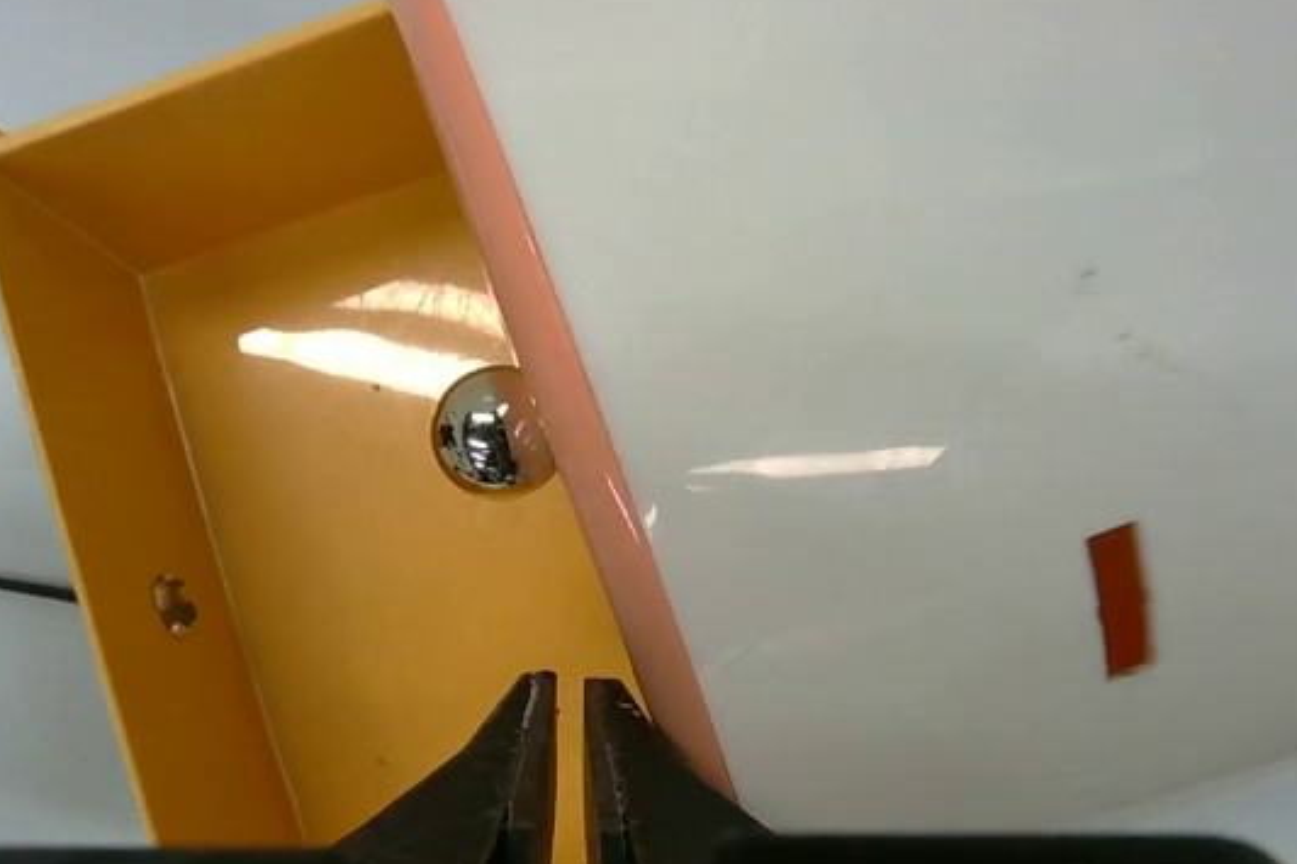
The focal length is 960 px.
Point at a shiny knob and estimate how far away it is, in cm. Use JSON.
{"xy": [490, 444], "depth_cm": 15.7}
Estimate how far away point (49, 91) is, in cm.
39.8
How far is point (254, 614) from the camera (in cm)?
27.3
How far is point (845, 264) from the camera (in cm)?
11.4
